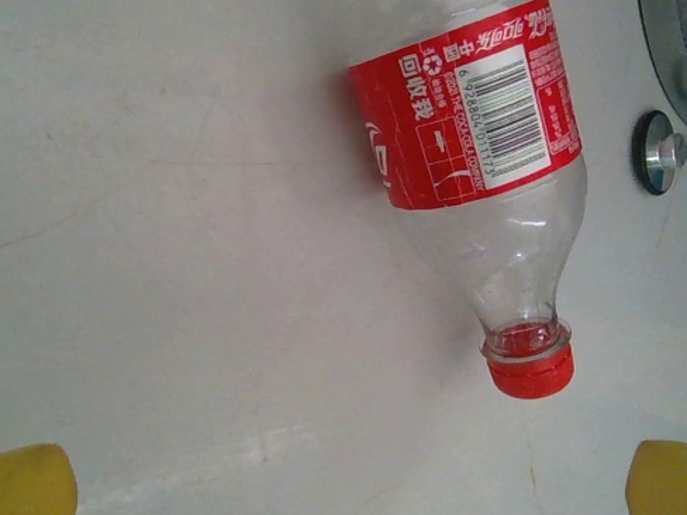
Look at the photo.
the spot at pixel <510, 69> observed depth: 14.5 centimeters
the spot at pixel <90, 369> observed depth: 14.5 centimeters
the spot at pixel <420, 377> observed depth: 21.6 centimeters
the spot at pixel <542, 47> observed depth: 14.8 centimeters
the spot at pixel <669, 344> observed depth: 33.6 centimeters
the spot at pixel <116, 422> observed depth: 15.0 centimeters
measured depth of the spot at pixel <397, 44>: 15.1 centimeters
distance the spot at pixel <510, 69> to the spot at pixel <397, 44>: 3.1 centimeters
